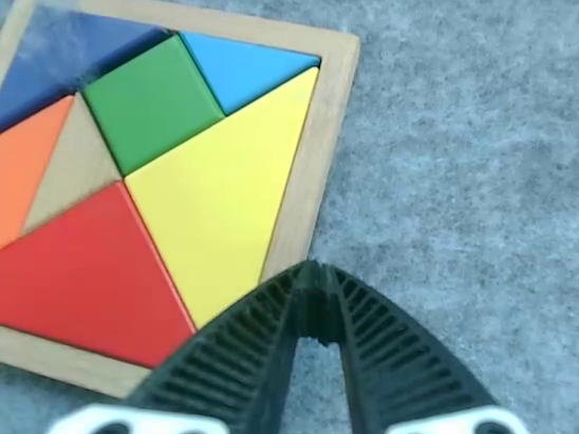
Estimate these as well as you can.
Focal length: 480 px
The green square seen at <153, 102> width (inches)? Just the number.
Answer:
1.3
how far away is the light blue triangle seen at <240, 71> from the red triangle seen at <86, 282>
Answer in inches. Just the number.
Answer:
3.0
What's the z-distance of the red triangle seen at <86, 282> from the camera (inches)? Just the number.
Answer:
5.3
